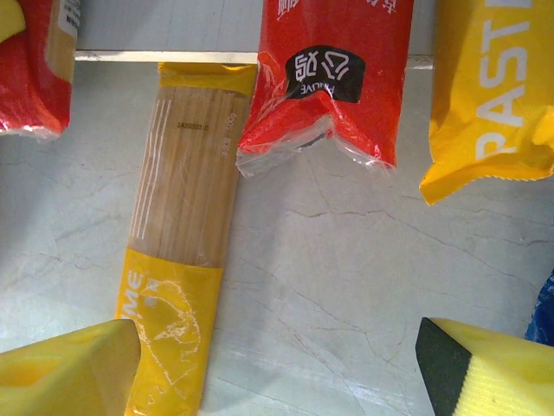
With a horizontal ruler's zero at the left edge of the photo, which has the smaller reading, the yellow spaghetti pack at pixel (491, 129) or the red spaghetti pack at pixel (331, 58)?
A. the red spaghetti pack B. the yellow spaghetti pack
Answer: A
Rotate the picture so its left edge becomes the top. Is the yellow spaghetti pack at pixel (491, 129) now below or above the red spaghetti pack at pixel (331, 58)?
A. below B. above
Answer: A
